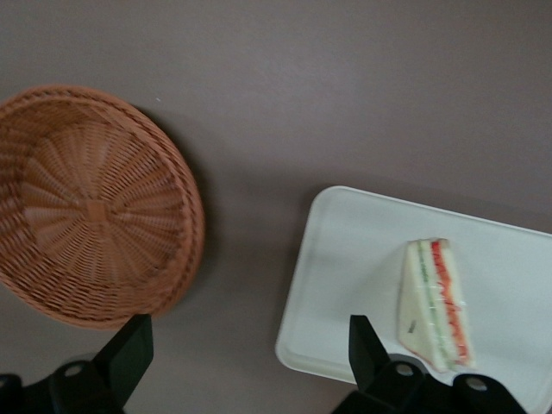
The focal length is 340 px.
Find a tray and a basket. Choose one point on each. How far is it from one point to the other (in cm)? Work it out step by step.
Tray: pixel (359, 230), depth ≈ 41.8 cm
Basket: pixel (102, 233), depth ≈ 43.1 cm
Difference in the image plane ≈ 32.9 cm
Depth difference = 43.1 − 41.8 = 1.3 cm
Total distance = √(difference in the image plane² + depth difference²) = √(32.9² + 1.3²) = 32.9 cm
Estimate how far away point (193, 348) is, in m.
0.480
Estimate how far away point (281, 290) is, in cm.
44.7
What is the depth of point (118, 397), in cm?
11.7
